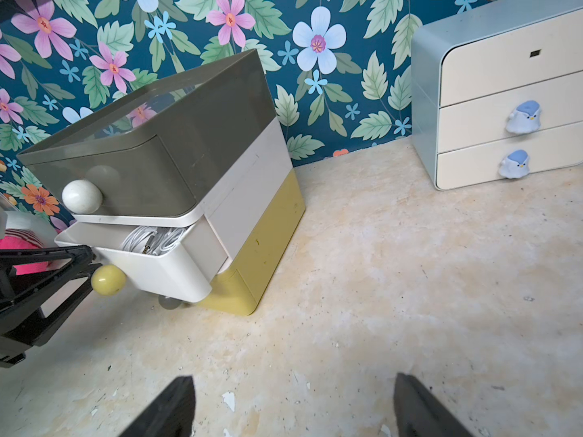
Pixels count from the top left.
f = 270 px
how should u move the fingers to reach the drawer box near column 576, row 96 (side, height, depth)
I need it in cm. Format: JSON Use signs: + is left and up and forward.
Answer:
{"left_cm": -31.0, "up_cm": 8.3, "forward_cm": 26.4}
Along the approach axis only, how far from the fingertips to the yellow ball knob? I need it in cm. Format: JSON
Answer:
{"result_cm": 15.6}
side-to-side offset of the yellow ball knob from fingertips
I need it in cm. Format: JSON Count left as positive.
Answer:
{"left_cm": 17.7}
